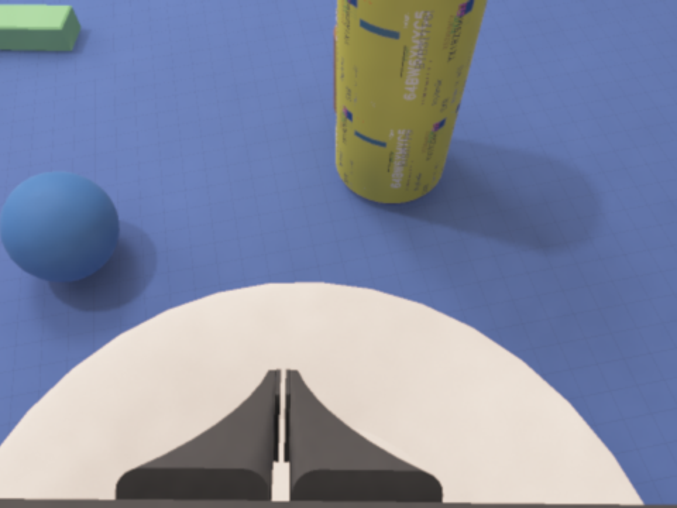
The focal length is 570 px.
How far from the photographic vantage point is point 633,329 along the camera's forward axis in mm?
245

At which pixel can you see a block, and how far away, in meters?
(23,27), 0.318 meters

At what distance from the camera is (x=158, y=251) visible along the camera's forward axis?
0.859 feet

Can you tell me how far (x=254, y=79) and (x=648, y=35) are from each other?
0.226m

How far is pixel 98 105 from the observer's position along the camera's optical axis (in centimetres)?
31.0

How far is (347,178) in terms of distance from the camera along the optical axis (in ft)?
0.887

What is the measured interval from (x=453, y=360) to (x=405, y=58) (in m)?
0.112

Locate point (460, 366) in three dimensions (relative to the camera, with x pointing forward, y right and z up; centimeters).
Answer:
(21.9, 4.6, -4.3)

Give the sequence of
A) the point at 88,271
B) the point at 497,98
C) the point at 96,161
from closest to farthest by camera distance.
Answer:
the point at 88,271 → the point at 96,161 → the point at 497,98

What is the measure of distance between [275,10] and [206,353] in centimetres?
22.9

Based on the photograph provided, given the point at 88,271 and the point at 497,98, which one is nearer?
the point at 88,271

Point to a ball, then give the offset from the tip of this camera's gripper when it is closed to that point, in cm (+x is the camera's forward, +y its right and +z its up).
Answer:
[59, 226], offset (7.2, -9.6, 4.9)

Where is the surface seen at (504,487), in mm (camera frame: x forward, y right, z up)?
(204, 58, -82)

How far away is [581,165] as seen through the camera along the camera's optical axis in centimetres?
28.9

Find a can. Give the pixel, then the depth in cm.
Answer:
(399, 92), 21.1 cm

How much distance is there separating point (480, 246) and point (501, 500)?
0.109 metres

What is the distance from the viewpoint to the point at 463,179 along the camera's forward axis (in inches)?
11.19

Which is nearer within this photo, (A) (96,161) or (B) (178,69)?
(A) (96,161)

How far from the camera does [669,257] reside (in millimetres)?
263

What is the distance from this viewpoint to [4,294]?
0.820ft
